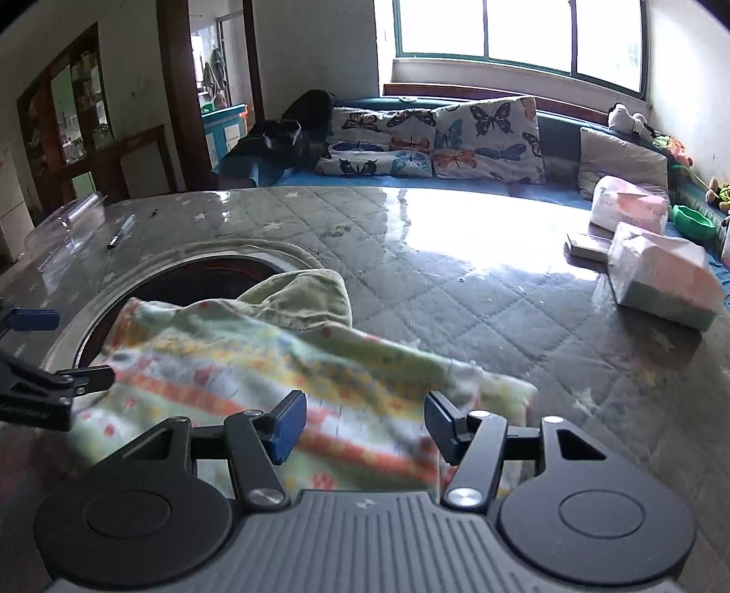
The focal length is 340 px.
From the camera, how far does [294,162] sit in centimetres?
146.3

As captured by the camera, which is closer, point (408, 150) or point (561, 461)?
point (561, 461)

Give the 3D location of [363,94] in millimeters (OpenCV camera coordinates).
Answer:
(-10, -1295, 1676)

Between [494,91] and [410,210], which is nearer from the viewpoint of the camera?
[410,210]

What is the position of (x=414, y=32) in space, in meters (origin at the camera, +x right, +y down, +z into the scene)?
(0.362, -2.122, 1.846)

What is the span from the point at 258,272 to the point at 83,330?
0.210 metres

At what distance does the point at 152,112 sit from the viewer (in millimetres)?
1908

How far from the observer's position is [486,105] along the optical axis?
138.6 cm

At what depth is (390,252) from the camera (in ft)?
1.081

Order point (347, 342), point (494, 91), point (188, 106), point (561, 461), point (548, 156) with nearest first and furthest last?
point (561, 461)
point (347, 342)
point (548, 156)
point (494, 91)
point (188, 106)

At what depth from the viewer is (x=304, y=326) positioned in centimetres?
22.5

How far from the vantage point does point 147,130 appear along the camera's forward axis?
74.45 inches

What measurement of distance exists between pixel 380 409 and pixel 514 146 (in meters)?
1.721

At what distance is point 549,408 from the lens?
0.594 feet

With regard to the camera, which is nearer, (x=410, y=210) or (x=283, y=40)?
(x=410, y=210)

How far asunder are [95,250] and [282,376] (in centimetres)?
47.6

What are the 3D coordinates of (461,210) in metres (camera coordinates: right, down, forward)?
(0.123, -0.136, 0.409)

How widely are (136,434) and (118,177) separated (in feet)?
10.864

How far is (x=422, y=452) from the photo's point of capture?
150 mm

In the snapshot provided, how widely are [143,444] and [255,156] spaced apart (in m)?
1.497

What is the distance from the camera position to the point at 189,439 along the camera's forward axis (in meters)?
0.075

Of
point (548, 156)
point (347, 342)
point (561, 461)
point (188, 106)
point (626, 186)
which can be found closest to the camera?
point (561, 461)

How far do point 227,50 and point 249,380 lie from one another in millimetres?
4484
